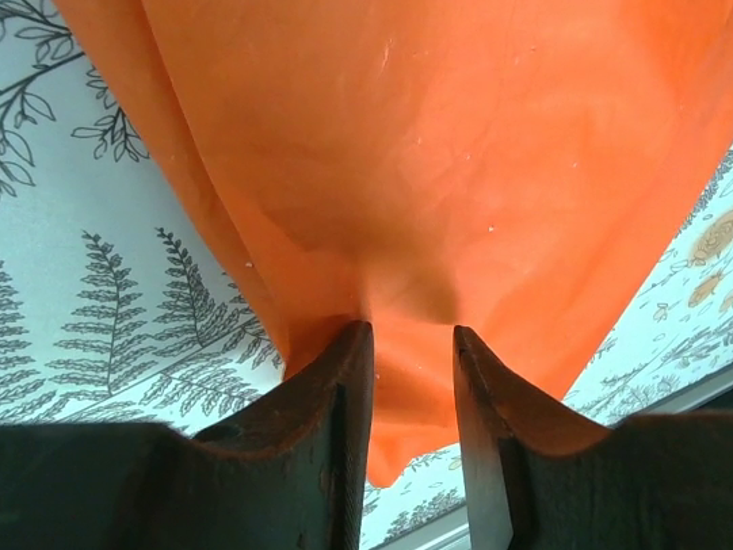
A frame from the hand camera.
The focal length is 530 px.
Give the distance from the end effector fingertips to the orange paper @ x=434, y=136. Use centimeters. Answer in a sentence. Measured at the fingertips, my distance to the orange paper is 5.7 cm.
